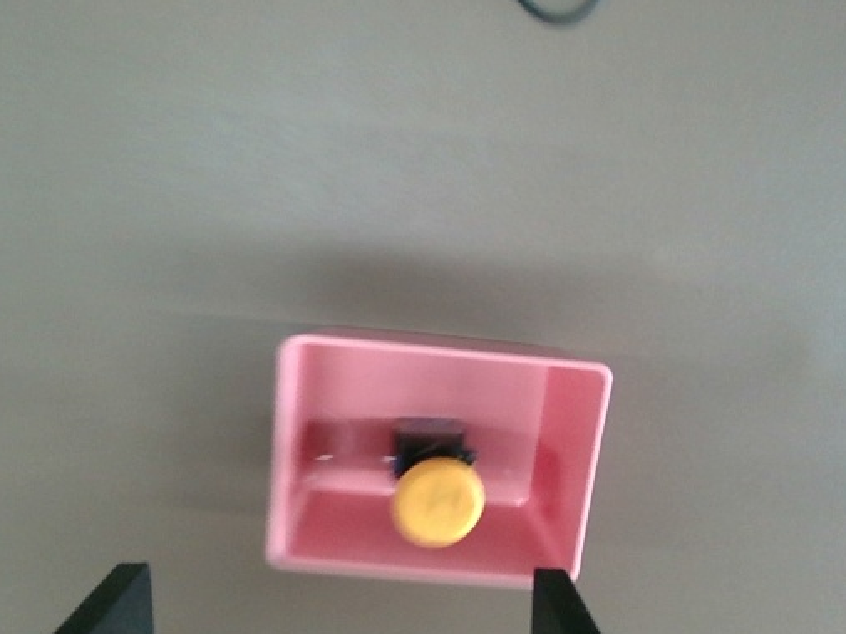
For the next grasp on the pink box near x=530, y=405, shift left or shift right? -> right
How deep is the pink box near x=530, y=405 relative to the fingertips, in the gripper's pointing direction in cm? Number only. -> 19.5
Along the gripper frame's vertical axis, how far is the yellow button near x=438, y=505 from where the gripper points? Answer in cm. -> down 2.3
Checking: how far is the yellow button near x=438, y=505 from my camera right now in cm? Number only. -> 28.3
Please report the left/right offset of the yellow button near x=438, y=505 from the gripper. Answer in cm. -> right 3.2
